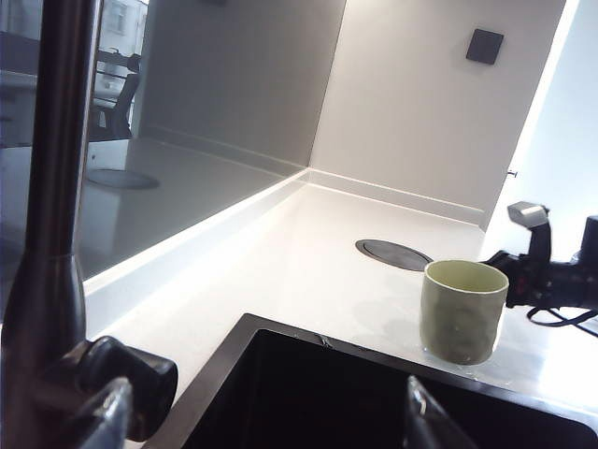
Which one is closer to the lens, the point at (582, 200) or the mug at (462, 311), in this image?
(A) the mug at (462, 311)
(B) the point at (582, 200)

A

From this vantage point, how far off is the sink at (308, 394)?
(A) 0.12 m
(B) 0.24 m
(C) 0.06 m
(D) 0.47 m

D

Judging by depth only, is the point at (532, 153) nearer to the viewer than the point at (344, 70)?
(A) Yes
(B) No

B

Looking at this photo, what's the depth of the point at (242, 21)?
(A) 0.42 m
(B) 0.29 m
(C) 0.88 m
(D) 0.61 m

D

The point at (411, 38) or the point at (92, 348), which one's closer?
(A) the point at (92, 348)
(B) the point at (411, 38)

A

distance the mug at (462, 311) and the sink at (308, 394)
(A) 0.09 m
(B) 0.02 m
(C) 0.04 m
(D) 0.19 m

D

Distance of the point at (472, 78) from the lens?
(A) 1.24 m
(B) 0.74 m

A

